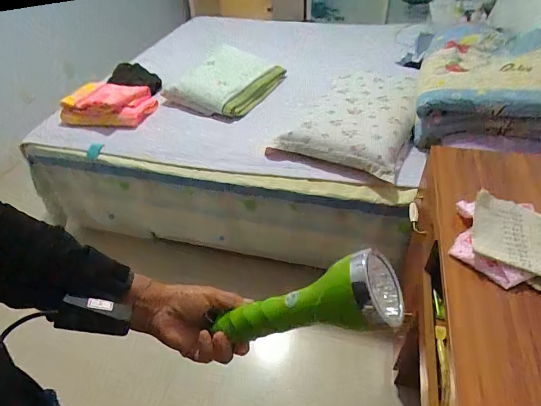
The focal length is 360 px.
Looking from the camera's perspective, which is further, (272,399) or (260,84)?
(260,84)

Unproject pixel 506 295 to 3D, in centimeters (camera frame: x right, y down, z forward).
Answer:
(38.9, 15.2, 58.6)

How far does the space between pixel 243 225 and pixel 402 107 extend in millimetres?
708

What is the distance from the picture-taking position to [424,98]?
111.3 cm

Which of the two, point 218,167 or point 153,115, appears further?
point 153,115

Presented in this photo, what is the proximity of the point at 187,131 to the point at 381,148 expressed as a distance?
31.62 inches

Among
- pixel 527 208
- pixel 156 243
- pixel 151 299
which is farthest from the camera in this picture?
pixel 156 243

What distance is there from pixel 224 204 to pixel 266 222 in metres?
0.162

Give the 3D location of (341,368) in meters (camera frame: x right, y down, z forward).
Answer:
(0.248, 0.577, 1.235)

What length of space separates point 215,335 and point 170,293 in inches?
2.91

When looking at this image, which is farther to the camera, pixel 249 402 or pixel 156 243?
pixel 156 243

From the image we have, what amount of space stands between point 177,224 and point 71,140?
53.6 cm

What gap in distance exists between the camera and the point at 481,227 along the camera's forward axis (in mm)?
644

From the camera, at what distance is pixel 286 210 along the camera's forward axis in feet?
4.029

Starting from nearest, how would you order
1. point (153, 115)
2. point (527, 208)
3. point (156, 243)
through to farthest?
point (527, 208), point (153, 115), point (156, 243)

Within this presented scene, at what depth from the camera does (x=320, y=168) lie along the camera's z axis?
46.25 inches

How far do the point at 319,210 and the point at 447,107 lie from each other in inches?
19.82

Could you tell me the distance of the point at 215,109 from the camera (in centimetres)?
145.4

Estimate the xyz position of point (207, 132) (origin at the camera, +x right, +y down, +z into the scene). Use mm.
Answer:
(-259, -290, 1456)

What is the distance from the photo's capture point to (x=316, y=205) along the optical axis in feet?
3.869

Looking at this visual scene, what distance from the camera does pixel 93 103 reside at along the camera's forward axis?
1.370 metres

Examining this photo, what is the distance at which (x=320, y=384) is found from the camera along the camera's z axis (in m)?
1.227

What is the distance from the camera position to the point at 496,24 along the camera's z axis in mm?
1676
